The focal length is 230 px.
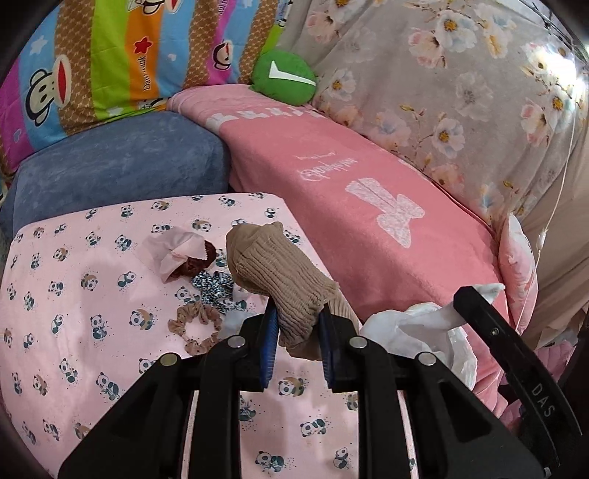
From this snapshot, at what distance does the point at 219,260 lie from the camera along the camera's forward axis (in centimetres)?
33.8

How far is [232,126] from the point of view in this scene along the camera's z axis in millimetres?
605

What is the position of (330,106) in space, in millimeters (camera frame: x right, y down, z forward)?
(158, -692, 1007)

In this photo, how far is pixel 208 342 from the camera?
0.246 m

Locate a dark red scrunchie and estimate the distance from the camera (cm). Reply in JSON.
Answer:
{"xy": [193, 264], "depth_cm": 28.7}

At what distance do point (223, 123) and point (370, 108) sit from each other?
2.248 feet

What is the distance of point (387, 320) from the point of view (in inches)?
5.93

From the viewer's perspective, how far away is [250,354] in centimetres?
7.3

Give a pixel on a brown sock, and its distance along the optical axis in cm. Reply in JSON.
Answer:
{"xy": [272, 273], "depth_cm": 10.2}

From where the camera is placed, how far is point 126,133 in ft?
1.674

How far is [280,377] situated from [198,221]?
0.287 meters

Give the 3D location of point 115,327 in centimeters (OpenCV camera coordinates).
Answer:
(-23.8, 11.1, 20.5)

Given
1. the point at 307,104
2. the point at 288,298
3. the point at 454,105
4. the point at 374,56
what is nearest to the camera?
the point at 288,298

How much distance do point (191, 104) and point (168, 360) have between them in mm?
894

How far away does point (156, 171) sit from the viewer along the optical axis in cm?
48.4

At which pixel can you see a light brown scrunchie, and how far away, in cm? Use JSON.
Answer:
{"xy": [197, 326], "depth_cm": 25.9}

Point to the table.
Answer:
[74,332]

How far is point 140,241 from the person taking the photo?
29.9cm

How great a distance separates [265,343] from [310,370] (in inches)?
9.17

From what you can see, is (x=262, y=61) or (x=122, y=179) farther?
(x=262, y=61)

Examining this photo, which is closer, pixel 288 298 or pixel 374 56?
pixel 288 298

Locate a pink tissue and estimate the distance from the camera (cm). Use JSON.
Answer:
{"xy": [173, 251], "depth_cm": 26.6}
